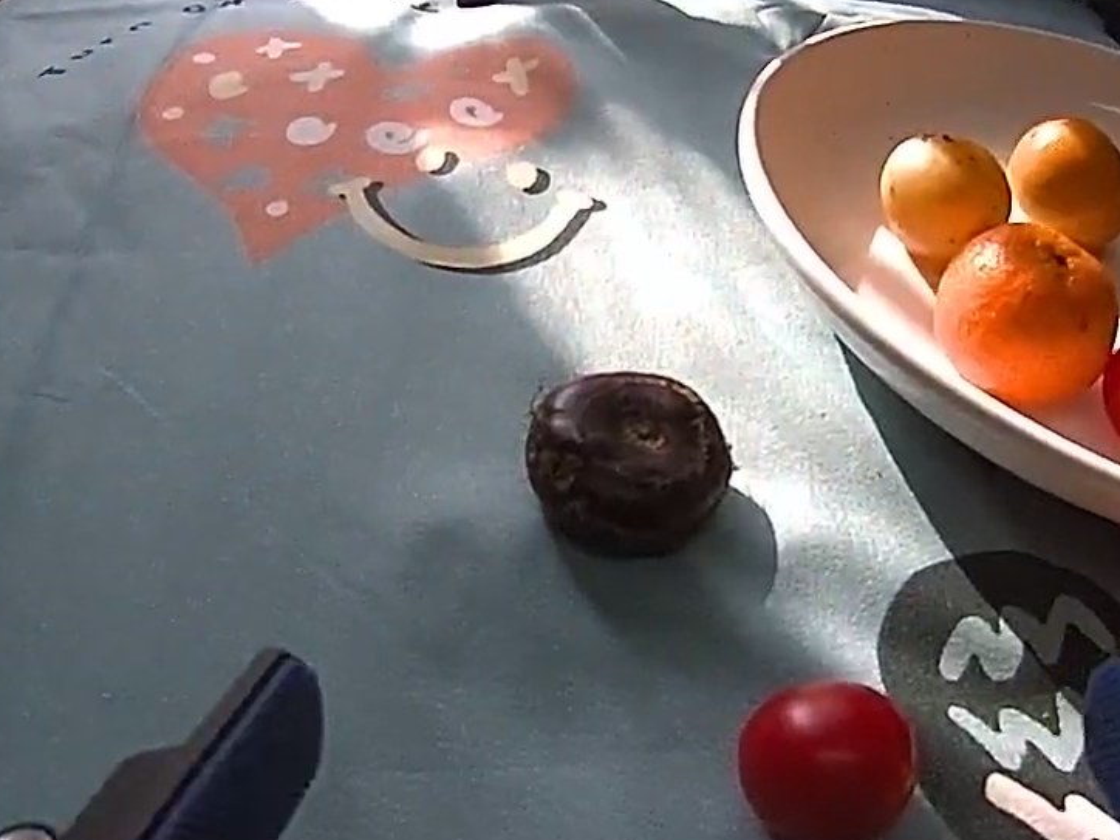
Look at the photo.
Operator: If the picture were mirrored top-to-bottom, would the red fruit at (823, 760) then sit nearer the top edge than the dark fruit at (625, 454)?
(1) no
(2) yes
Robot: (2) yes
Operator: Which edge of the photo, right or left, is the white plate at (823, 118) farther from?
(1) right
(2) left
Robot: (2) left
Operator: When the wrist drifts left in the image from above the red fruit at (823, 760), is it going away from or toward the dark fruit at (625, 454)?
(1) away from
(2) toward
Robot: (2) toward
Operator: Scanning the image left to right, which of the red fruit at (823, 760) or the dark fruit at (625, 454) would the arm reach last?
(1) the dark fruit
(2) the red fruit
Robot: (2) the red fruit
